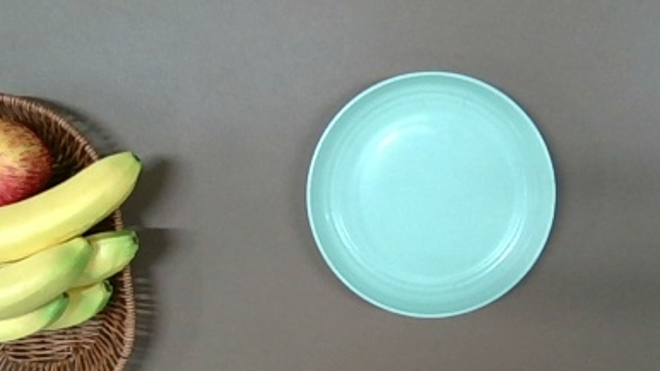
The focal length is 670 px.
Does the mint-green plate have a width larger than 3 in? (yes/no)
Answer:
yes
